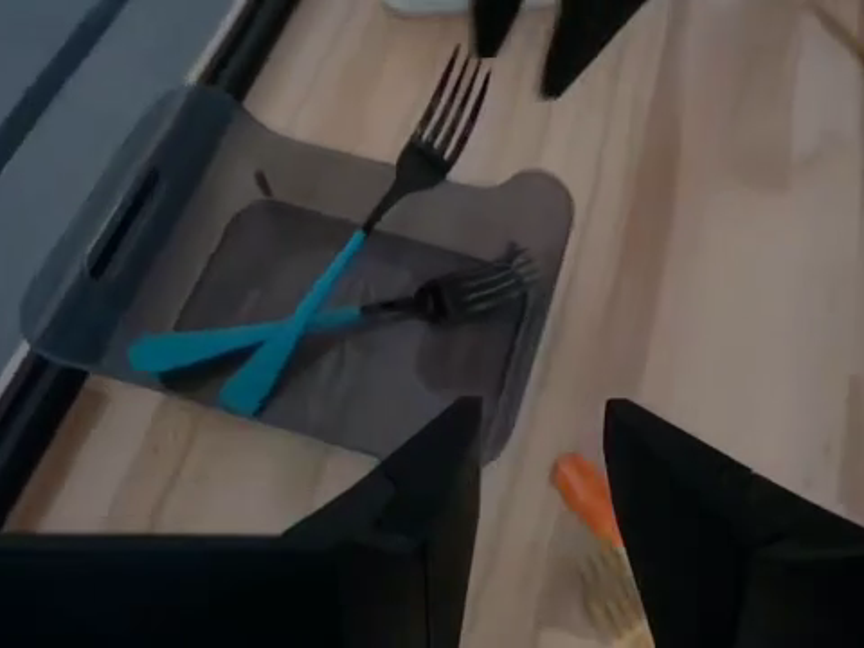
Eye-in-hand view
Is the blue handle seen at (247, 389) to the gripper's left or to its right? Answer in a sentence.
Relative to the gripper, the blue handle seen at (247, 389) is on the left.
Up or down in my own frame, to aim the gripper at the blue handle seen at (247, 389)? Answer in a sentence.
For pointing at the blue handle seen at (247, 389), the required vertical shift in gripper coordinates is down.
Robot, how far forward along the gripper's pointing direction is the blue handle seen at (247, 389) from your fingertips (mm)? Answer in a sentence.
Projected onto the approach axis, the distance from the fingertips to the blue handle seen at (247, 389) comes to 160 millimetres.
